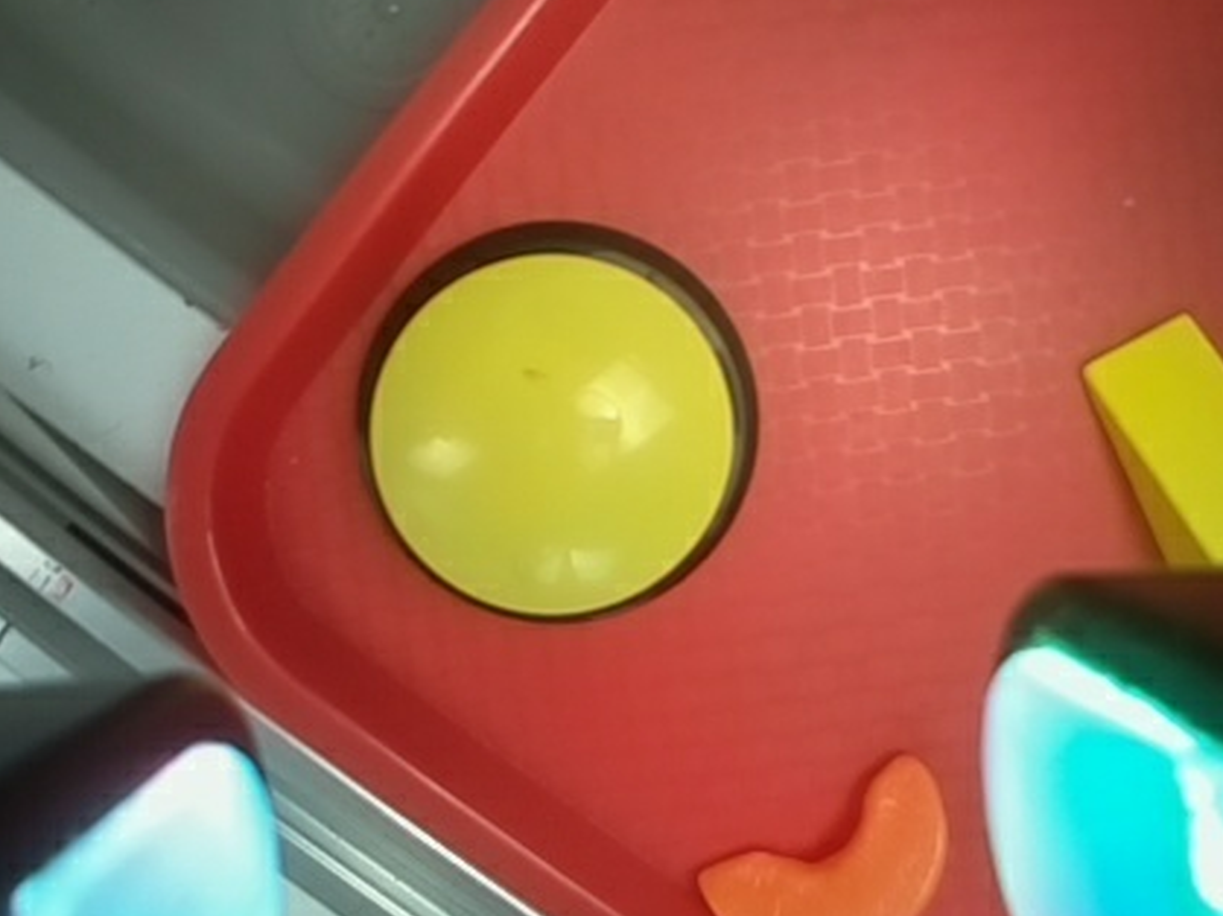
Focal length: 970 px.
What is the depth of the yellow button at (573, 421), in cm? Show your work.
Physical size ~ 7.5 cm
Opposite edges: (360, 421), (754, 421)
Apparent size = 754 - 360 = 394 px
Distance = focal length * physical size / apparent size = 970 * 7.5 / 394 = 18.5 cm
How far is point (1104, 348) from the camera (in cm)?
21.9
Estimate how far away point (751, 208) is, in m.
0.215
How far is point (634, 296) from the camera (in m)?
0.180
